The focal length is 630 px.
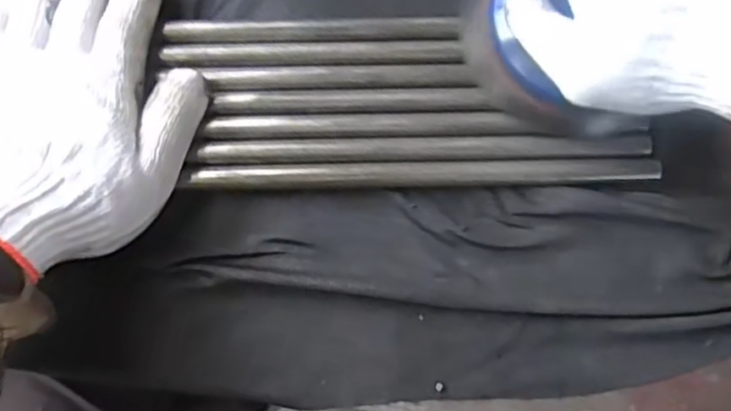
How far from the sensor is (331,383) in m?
0.33

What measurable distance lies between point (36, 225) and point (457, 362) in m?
0.21

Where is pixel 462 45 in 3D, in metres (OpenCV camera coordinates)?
(0.055, -0.089, 0.347)

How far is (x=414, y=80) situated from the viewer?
350 millimetres

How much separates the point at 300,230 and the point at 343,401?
9.3cm

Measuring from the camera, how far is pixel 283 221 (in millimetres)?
348

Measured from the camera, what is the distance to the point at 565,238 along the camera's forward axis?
0.34 meters

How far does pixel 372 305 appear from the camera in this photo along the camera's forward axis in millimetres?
333

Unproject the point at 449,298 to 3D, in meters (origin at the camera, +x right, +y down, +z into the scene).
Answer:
(0.046, 0.050, 0.331)

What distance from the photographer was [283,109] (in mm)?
349

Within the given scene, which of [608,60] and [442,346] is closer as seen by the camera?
[608,60]

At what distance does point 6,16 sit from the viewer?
344mm

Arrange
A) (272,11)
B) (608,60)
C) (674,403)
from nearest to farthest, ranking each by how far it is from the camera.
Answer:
(608,60), (674,403), (272,11)

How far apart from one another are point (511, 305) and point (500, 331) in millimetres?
15

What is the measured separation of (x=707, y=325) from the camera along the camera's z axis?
1.046ft

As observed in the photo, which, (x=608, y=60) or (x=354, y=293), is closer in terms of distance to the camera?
(x=608, y=60)

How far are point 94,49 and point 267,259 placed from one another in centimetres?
14.0

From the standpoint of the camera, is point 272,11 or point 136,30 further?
point 272,11

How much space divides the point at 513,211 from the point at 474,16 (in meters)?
0.11

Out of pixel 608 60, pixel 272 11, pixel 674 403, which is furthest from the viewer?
pixel 272 11

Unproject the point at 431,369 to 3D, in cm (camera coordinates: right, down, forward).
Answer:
(3.6, 8.6, 32.5)

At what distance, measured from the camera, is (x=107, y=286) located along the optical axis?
34.4 cm

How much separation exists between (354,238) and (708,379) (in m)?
0.20
